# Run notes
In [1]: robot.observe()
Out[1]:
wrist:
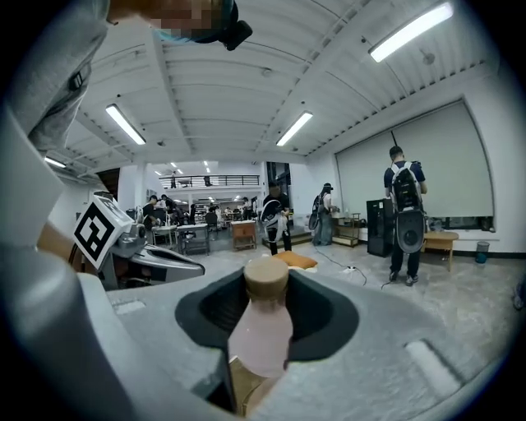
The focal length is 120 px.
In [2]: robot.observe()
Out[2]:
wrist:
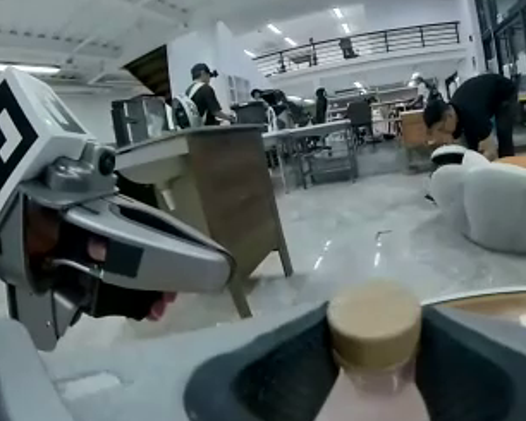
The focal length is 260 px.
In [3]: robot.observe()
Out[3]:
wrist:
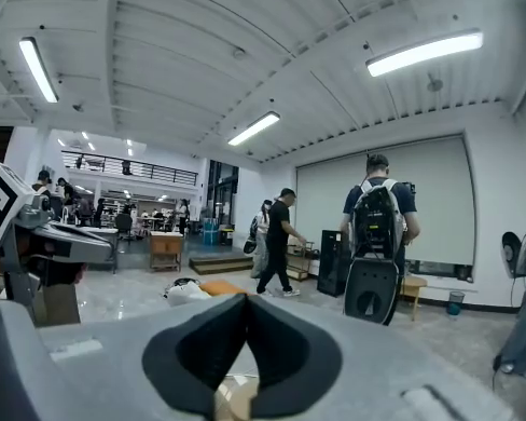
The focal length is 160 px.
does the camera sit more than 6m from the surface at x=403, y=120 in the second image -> No.
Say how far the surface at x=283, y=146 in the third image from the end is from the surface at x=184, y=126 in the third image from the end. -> Roughly 2.79m in a straight line.
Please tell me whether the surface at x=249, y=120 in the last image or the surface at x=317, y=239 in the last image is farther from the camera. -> The surface at x=317, y=239 in the last image is more distant.
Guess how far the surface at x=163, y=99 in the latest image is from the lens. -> It's 2.01m away.
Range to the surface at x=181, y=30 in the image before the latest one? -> Close to 3.82m.
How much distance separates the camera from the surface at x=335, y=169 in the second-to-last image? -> 3.46m, roughly.
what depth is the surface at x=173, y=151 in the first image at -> Close to 2.94m.
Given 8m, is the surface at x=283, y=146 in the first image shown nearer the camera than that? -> Yes.
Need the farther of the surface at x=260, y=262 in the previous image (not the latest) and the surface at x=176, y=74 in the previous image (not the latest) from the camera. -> The surface at x=176, y=74 in the previous image (not the latest), it's more distant.
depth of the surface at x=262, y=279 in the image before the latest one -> About 1.53m from the camera.
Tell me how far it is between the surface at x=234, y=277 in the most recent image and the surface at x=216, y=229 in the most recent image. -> About 2.71m.
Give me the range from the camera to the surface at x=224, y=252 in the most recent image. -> Around 4.37m.
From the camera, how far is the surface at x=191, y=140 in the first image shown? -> I'd say 2.72m.
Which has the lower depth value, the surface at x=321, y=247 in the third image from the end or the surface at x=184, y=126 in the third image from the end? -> The surface at x=184, y=126 in the third image from the end, I think.
